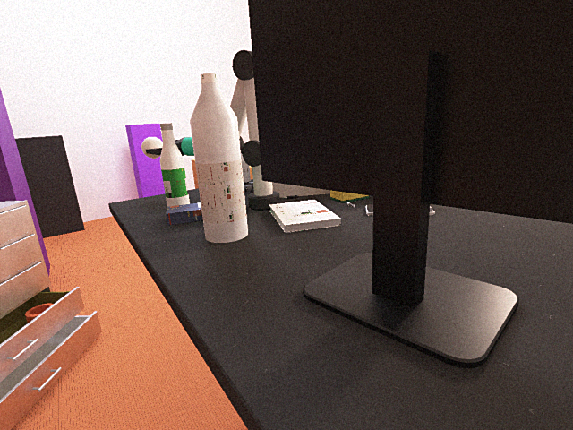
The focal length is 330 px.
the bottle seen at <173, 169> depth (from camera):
34.1 inches
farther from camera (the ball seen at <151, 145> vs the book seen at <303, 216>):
the ball
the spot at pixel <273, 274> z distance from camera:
20.0 inches
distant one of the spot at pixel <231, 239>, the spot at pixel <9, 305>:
the spot at pixel <9, 305>
